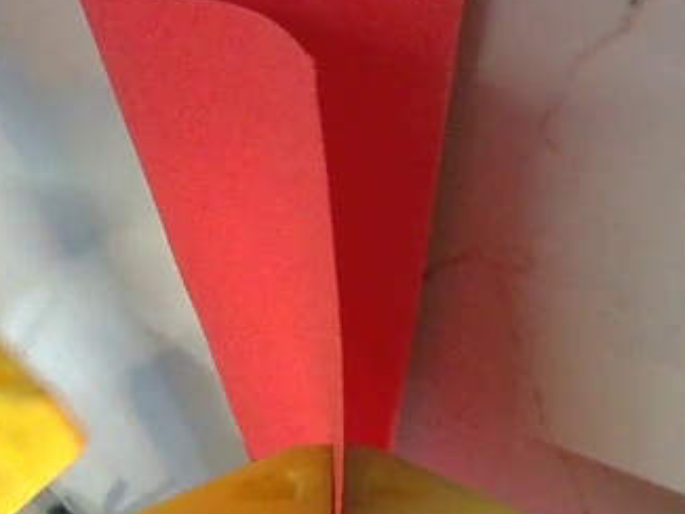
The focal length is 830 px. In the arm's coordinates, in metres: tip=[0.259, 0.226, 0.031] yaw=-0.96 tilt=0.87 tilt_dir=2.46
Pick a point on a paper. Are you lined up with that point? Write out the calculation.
Paper: pixel (327, 213)
Spot straight below the gripper: (417, 421)
Error right in the picture ≈ -0.015 m
Error up in the picture ≈ 0.024 m
Picture right, in the arm's axes = (cos(yaw), sin(yaw)) = (cos(-0.96), sin(-0.96)) = (0.574, -0.819)
Picture up, in the arm's axes = (-sin(yaw), cos(yaw)) = (0.819, 0.574)
Move = error right * picture right + error up * picture up = -0.015 * (0.574, -0.819) + 0.024 * (0.819, 0.574) = (0.011, 0.026) m
New position = tip + move = (0.259, 0.226) + (0.011, 0.026) = (0.270, 0.252) m
Distance to move = sqrt(0.011^2 + 0.026^2) = 0.028 m
Lined up (within 0.02 m)? 0.028 >= 0.02, so no
